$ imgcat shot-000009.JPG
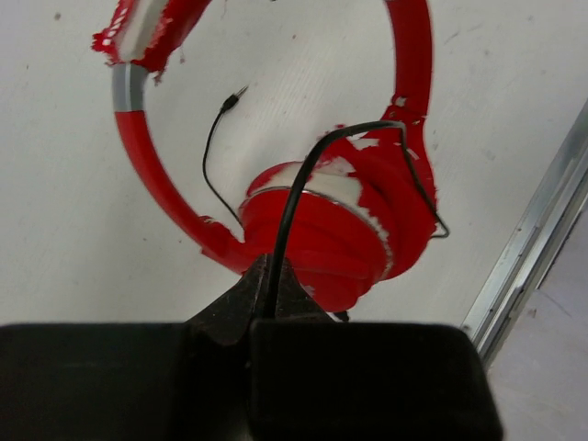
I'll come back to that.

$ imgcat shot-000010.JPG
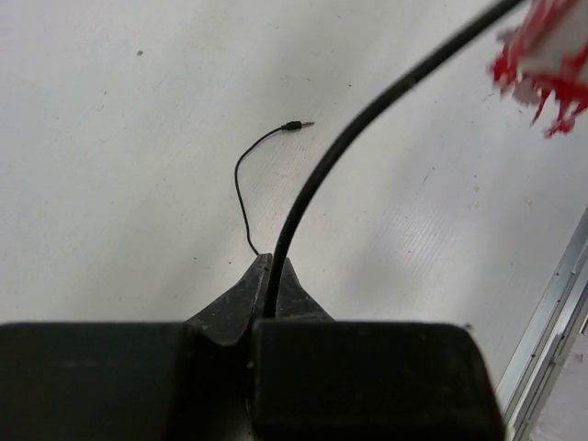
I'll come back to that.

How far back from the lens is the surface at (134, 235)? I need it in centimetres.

About 35.1 cm from the camera.

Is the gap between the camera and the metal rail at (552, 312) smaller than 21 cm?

Nope

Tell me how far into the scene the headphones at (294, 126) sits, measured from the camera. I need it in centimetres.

Its depth is about 36.9 cm.

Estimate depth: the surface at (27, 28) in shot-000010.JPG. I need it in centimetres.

Depth: 37.9 cm.

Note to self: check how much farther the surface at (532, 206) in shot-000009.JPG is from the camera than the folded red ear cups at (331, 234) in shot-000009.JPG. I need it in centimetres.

The surface at (532, 206) in shot-000009.JPG sits 18.5 cm further back.

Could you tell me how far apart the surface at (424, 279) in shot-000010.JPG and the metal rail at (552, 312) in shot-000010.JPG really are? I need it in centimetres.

Approximately 12.9 cm.

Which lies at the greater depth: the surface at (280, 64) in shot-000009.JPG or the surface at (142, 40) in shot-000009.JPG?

The surface at (280, 64) in shot-000009.JPG is deeper.

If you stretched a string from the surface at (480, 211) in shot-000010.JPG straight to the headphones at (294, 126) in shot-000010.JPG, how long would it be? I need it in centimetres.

Looks like 20.7 cm.

